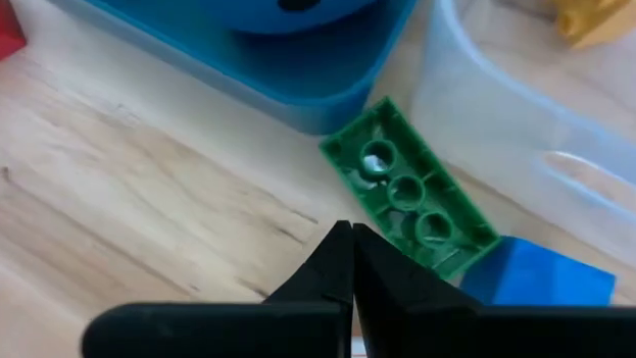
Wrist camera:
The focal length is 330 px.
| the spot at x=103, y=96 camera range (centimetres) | 15.8 |
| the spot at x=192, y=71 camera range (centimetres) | 15.2 |
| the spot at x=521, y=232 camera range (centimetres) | 13.4 |
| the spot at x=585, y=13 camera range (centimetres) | 12.3 |
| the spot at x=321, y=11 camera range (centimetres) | 13.0 |
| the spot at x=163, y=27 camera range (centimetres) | 15.7 |
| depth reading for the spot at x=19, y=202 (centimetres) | 15.5 |
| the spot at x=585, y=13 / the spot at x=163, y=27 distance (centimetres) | 17.7 |
